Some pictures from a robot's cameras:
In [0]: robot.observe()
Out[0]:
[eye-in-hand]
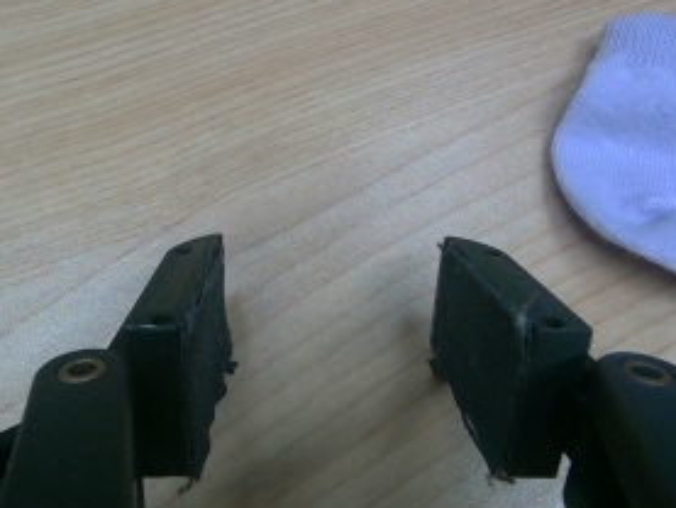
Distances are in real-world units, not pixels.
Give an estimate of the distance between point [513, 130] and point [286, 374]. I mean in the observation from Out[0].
82 mm
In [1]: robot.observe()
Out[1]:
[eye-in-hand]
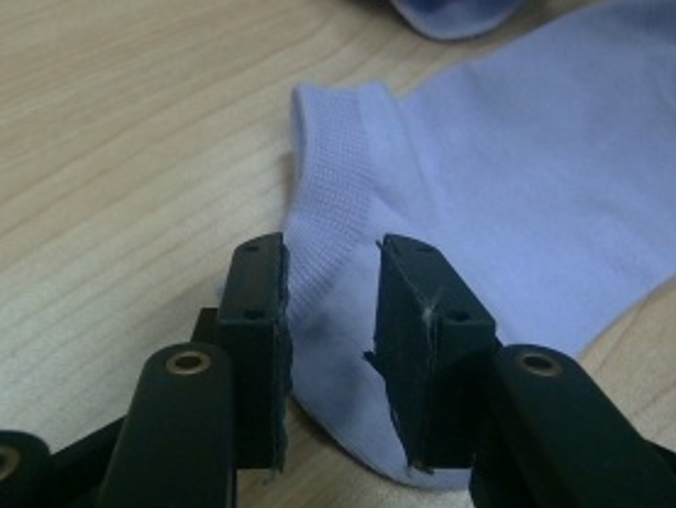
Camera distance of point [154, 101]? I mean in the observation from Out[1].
141 mm
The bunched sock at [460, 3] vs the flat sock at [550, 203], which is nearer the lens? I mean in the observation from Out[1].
the flat sock
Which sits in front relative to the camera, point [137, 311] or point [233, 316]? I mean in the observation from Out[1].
point [233, 316]
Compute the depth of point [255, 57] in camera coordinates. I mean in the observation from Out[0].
137 mm
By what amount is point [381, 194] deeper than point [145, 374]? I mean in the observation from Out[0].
58 mm
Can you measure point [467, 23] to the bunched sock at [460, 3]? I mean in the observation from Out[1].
7 mm
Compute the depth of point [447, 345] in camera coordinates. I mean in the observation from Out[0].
95 mm
